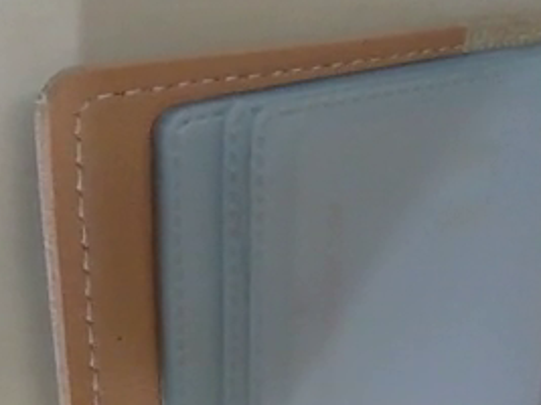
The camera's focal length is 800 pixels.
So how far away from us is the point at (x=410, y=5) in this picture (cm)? roughly 10.5 cm
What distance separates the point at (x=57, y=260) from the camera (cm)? roughly 8.0 cm
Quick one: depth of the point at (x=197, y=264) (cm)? roughly 8.5 cm
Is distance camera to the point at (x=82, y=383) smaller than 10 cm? yep
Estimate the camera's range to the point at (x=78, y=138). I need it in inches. roughly 3.1 in
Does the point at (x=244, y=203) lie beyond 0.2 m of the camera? nope
